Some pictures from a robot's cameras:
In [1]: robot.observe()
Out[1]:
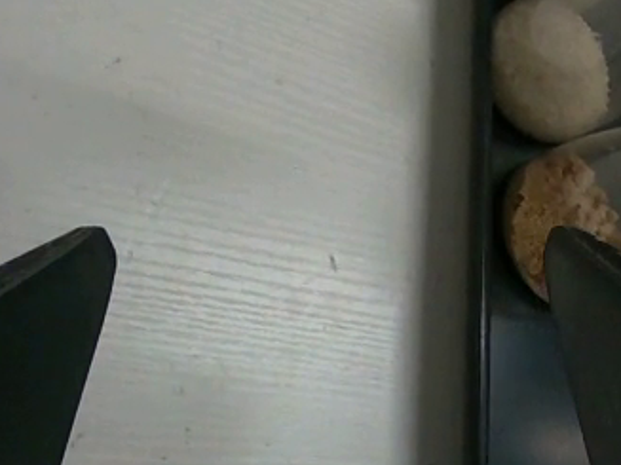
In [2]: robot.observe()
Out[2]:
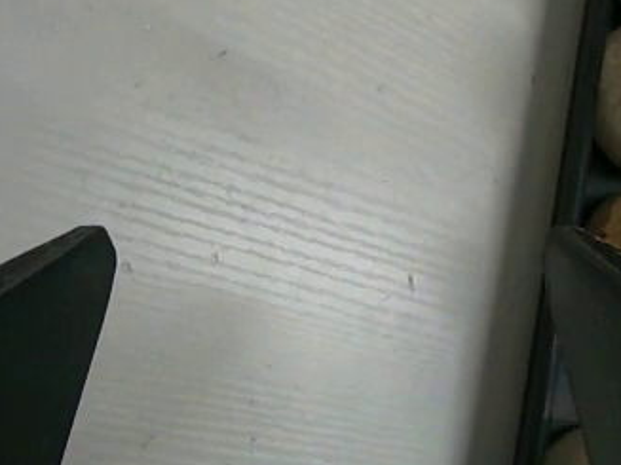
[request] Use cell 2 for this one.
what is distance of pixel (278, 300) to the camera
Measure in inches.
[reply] Pixel (278, 300) sits about 8.8 inches away.
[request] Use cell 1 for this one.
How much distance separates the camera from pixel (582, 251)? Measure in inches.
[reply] That's 4.9 inches.
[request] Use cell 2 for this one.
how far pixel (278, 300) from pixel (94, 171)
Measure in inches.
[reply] Estimated: 2.5 inches.
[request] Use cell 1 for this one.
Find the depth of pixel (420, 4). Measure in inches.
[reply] 11.5 inches from the camera.
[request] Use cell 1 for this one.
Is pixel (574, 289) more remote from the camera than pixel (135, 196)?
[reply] no
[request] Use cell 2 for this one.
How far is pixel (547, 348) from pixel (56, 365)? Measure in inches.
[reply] 6.6 inches
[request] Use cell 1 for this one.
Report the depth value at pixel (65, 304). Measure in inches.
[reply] About 5.3 inches.
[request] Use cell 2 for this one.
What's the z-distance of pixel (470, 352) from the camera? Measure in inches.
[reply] It's about 9.9 inches away.
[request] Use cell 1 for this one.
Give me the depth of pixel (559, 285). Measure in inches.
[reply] The camera is 5.5 inches from pixel (559, 285).
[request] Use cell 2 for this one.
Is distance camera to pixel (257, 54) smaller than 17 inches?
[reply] yes
